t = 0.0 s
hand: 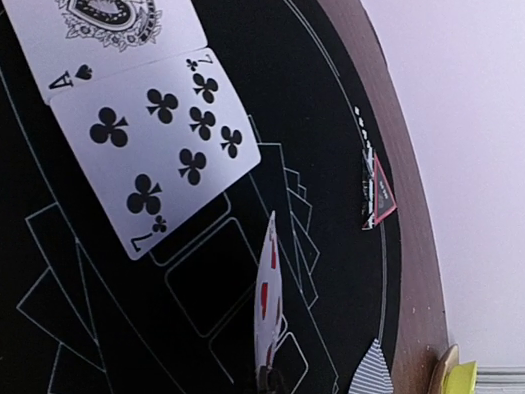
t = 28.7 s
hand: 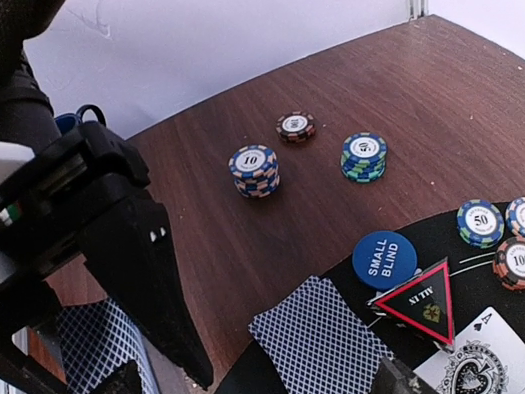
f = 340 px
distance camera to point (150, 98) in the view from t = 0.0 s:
121 mm
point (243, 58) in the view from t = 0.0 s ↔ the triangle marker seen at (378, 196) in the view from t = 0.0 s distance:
158 mm
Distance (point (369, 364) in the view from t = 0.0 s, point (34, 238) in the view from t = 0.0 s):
250 mm
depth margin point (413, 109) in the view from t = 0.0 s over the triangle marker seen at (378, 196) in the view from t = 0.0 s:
154 mm
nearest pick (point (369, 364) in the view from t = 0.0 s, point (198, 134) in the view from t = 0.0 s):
point (198, 134) in the view from t = 0.0 s
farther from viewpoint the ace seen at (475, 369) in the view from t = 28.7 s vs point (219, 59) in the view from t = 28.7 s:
point (219, 59) in the view from t = 28.7 s
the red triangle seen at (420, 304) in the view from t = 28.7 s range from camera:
198 mm
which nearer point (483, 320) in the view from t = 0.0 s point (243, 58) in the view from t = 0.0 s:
point (243, 58) in the view from t = 0.0 s
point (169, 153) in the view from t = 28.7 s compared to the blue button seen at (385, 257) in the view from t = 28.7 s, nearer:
the blue button seen at (385, 257) in the view from t = 28.7 s
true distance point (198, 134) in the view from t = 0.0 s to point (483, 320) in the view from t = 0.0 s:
617 mm
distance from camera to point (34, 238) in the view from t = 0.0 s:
83 mm
